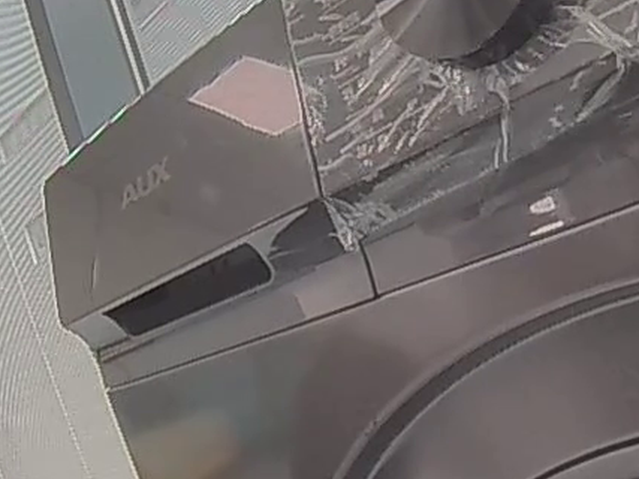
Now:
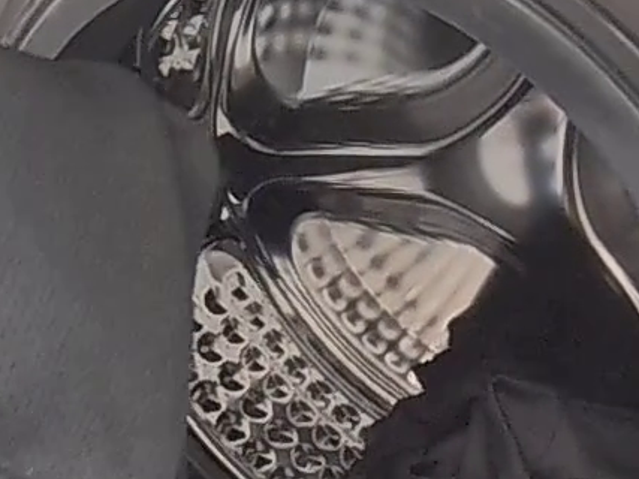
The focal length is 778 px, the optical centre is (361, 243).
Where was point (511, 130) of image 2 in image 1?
out of view
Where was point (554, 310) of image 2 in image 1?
out of view
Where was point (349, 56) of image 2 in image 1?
out of view
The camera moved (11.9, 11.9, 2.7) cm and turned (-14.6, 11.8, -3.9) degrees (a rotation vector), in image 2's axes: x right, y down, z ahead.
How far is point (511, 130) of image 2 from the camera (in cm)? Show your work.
Match in image 1: out of view, so can't triangulate
Estimated depth ≈ 48.5 cm
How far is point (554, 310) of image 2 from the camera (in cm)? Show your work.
Match in image 1: out of view, so can't triangulate
Estimated depth ≈ 51.4 cm
